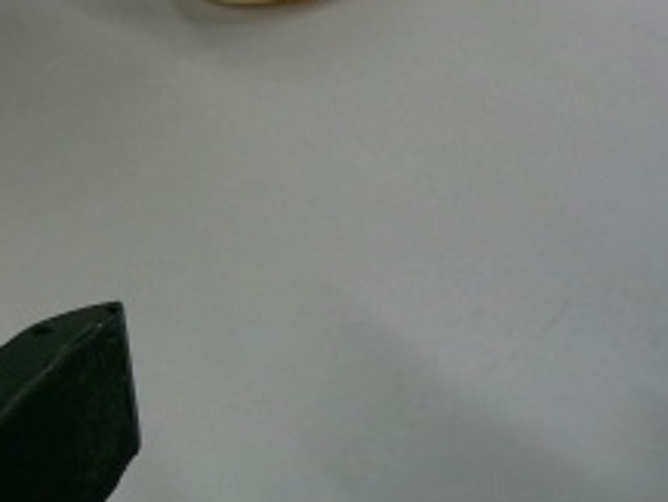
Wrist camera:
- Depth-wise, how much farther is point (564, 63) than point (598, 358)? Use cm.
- Close to 5.1 centimetres.
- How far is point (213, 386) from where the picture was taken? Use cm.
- Depth: 14.2 centimetres.
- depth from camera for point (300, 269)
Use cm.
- I'd estimate 15.5 centimetres.
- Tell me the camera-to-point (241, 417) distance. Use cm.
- 13.6 centimetres, roughly.
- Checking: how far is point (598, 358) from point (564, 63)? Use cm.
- Around 8.7 centimetres, point to point.
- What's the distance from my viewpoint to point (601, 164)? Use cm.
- The camera is 14.9 centimetres from point (601, 164).
